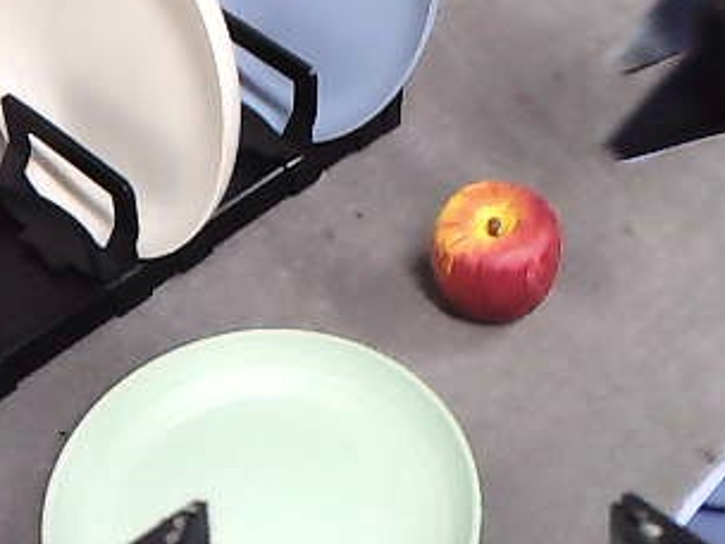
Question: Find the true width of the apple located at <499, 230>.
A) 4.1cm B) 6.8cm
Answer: B

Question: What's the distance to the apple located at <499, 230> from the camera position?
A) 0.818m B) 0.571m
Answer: B

